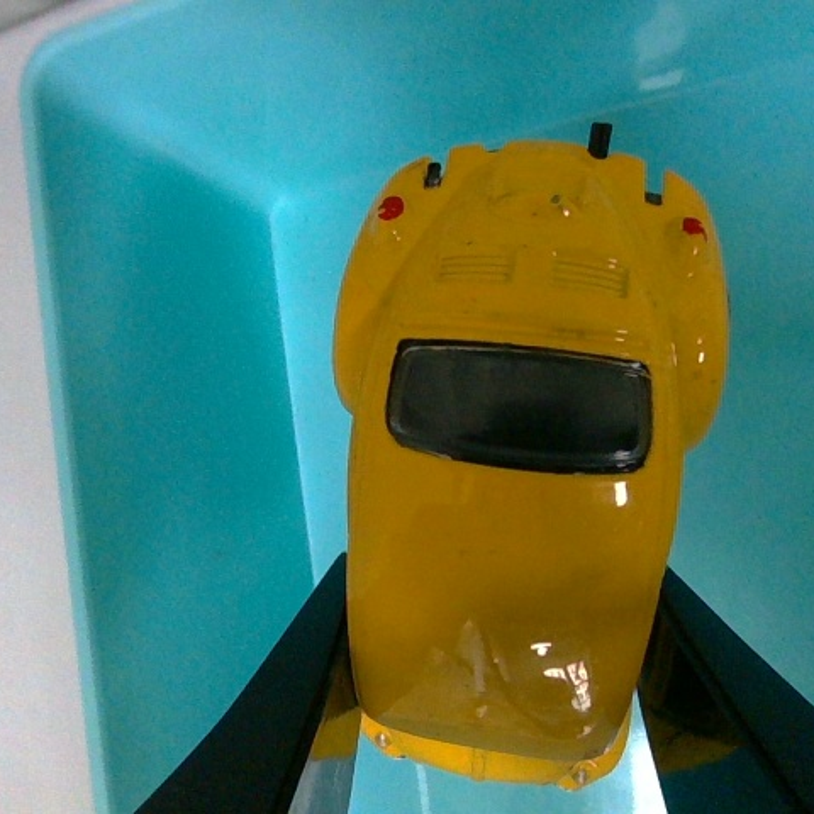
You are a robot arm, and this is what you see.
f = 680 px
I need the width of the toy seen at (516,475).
3.6 cm
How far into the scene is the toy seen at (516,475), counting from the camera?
6.9 cm
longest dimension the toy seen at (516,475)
7.6 cm
